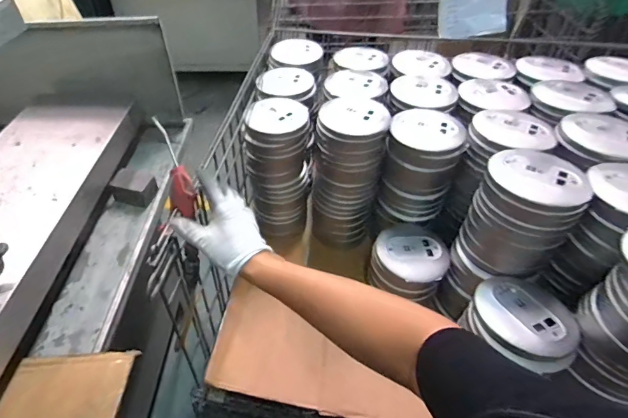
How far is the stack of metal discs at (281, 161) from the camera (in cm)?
93.2
